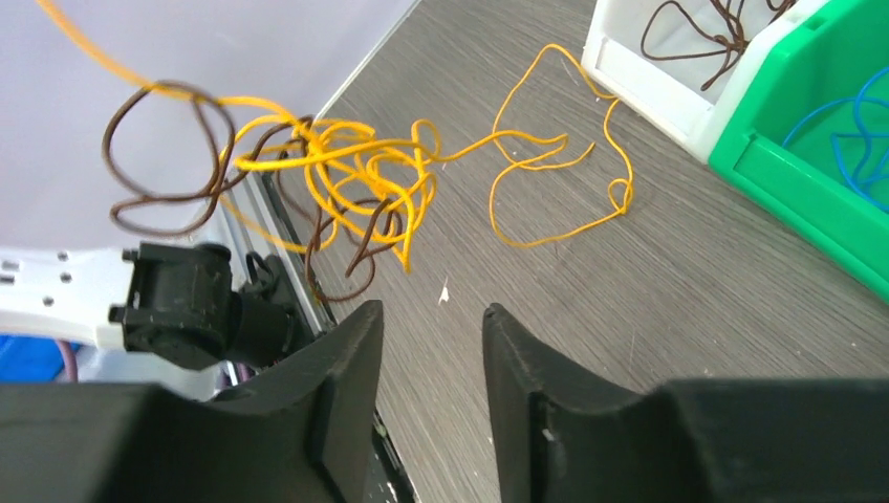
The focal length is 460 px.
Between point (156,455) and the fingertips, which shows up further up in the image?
the fingertips

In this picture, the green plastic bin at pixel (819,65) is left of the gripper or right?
right

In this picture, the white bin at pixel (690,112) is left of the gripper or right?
right

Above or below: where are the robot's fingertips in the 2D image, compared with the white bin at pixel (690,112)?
below

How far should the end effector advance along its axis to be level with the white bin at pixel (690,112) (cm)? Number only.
14.3

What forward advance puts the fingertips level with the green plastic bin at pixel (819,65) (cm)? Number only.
12.2

